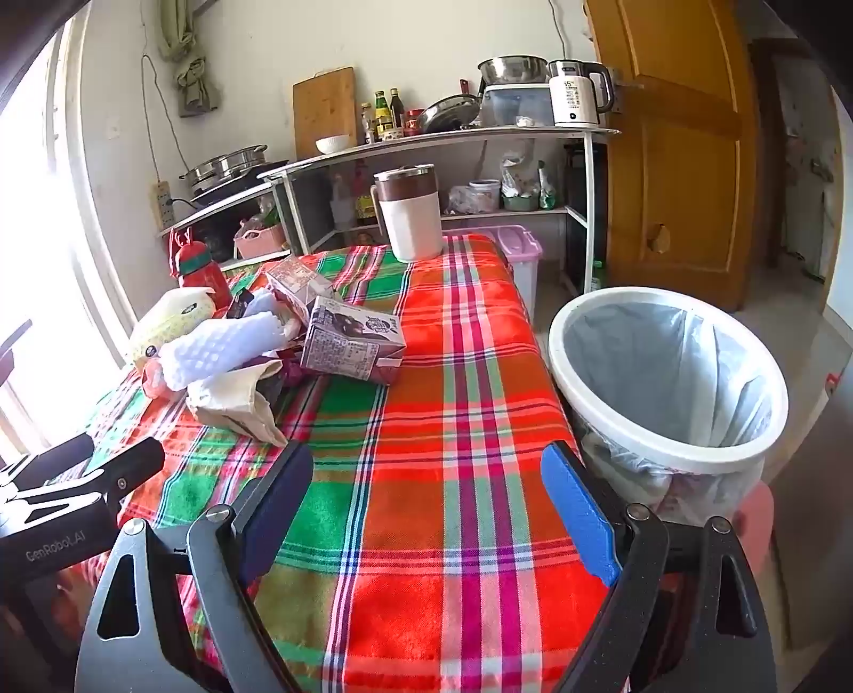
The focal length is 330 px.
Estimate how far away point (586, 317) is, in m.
0.31
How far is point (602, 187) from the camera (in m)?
0.97
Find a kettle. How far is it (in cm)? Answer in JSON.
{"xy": [573, 99], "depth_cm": 65.6}
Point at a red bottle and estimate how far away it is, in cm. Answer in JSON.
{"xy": [193, 265], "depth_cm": 39.9}
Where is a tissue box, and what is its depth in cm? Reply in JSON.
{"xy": [360, 343], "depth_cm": 21.8}
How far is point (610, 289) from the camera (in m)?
0.31
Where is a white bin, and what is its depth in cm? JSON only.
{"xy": [680, 395], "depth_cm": 29.6}
